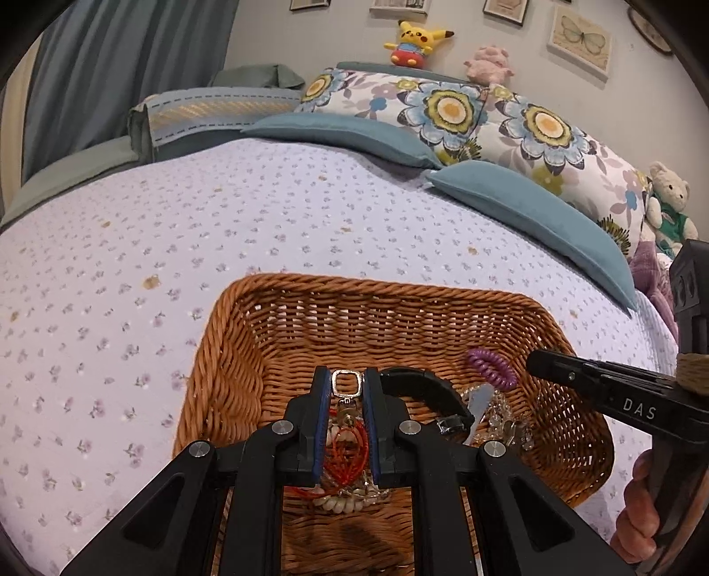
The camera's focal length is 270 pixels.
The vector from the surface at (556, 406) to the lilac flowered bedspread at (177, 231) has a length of 48 cm.
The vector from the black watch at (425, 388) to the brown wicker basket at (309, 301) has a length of 10 cm.
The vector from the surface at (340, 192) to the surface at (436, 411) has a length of 47 cm.
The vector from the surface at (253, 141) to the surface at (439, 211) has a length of 64 cm.
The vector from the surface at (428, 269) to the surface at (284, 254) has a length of 20 cm.
